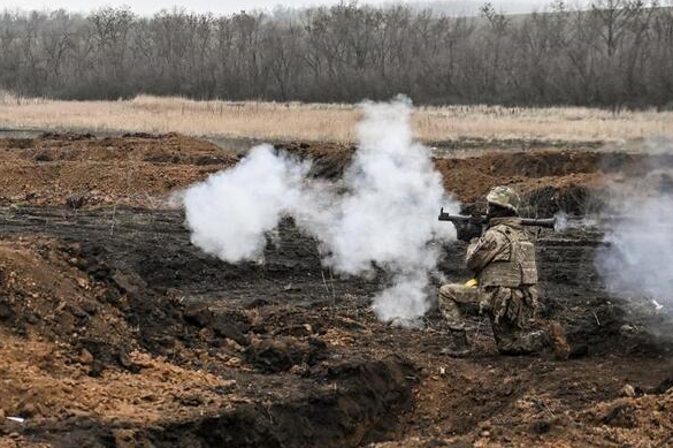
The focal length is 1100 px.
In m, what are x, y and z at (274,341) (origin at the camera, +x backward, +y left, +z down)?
(-10.74, 0.61, 1.15)

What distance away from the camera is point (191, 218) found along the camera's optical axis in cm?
1888

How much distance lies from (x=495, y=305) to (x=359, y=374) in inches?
68.2

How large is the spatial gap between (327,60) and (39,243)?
1956 inches

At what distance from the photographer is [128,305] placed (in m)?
10.5

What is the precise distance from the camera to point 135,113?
159ft

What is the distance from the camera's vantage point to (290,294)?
14.4 meters

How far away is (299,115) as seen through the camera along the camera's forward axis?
40906 millimetres

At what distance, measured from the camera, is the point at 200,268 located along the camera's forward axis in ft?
51.1

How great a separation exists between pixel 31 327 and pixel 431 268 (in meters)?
8.17

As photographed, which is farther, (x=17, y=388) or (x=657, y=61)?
(x=657, y=61)

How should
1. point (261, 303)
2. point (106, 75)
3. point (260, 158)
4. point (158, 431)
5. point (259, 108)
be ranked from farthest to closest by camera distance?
point (106, 75), point (259, 108), point (260, 158), point (261, 303), point (158, 431)

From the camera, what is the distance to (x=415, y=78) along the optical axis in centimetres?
5416

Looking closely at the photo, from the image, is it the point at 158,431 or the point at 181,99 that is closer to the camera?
the point at 158,431

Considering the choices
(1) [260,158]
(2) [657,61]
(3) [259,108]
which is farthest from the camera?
(2) [657,61]

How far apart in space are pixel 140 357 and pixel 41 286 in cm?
116

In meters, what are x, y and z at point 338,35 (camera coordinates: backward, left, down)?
(-58.50, -0.10, -9.98)

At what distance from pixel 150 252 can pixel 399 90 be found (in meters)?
36.1

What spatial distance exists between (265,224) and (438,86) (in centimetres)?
3573

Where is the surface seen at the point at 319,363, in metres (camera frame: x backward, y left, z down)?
(-10.35, 0.16, 1.31)

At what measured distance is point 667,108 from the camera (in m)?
50.9

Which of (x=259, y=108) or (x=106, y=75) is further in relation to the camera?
(x=106, y=75)

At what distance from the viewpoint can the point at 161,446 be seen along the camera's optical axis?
803cm
